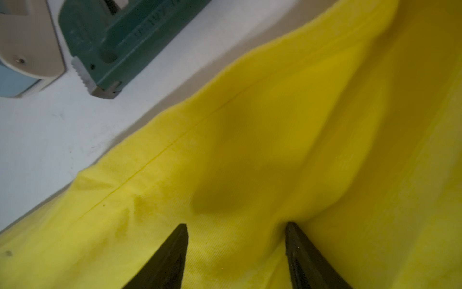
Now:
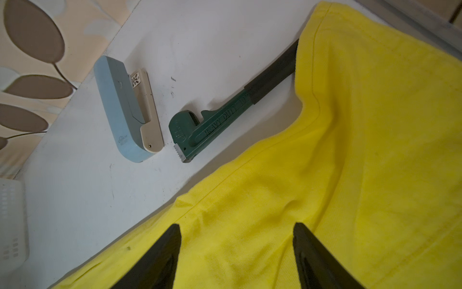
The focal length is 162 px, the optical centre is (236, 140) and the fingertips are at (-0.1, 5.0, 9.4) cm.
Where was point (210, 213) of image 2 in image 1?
[147, 201]
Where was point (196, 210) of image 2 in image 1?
[125, 195]
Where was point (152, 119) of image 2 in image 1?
[32, 12]
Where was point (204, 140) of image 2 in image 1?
[132, 48]
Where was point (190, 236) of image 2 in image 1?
[110, 239]
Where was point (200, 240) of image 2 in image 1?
[127, 247]
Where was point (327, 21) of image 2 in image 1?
out of view
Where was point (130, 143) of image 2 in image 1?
out of view
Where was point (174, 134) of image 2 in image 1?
[69, 36]
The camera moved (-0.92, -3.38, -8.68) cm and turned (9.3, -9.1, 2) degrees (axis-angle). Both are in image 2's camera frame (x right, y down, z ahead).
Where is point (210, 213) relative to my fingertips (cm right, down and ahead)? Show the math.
Match in image 1: (147, 201)
Lens distortion: small
Without the rotation = (147, 201) rotated by (-9.3, 9.1, -2) degrees = (175, 230)
Shift in x = 175 - 210 = -35 px
Pixels from centre = 175 - 236 = -61 px
Depth = (focal length × move right - pixels from centre × move ahead) / shift = (162 × (-0.92) - (-61) × (-8.68)) / (-35) = (-149.04 - 529.48) / (-35) = -678.52 / (-35) = 19.4 cm
Right of the camera ≈ -3.2 cm
Down from the camera ≈ 8.2 cm
From the fingertips = (right, down, depth) - fingertips = (-3.2, 8.2, 19.4) - (-0.1, 5.0, 9.4) = (-3.1, 3.2, 10.0) cm
Between the fingers? no
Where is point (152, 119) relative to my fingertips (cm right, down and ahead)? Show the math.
Match in image 1: (32, 12)
Lens distortion: small
Without the rotation = (32, 12) rotated by (-9.3, 9.1, -2) degrees = (99, 70)
Shift in x = 99 - 152 = -53 px
Pixels from centre = 99 - 236 = -137 px
Depth = (focal length × move right - pixels from centre × move ahead) / shift = (162 × (-0.92) - (-137) × (-8.68)) / (-53) = (-149.04 - 1189.16) / (-53) = -1338.2 / (-53) = 25.2 cm
Right of the camera ≈ -13.2 cm
Down from the camera ≈ -3.2 cm
From the fingertips = (right, down, depth) - fingertips = (-13.2, -3.2, 25.2) - (-0.1, 5.0, 9.4) = (-13.1, -8.2, 15.8) cm
Between the fingers? no
